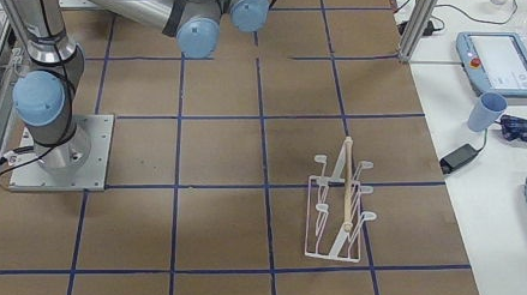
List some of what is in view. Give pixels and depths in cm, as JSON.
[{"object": "white wire cup rack", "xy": [333, 200], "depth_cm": 115.1}, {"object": "black power adapter", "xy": [463, 155], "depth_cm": 129.5}, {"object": "blue cup on desk", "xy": [489, 107], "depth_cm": 130.6}]
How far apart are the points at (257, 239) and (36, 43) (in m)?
0.702
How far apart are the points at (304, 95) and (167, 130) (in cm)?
42.9
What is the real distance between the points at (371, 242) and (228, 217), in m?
0.360
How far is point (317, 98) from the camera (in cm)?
133.0
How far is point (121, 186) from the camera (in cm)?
118.3
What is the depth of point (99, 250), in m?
1.090
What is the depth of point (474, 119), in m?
1.324
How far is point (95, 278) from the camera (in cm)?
105.4
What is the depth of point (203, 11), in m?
0.817
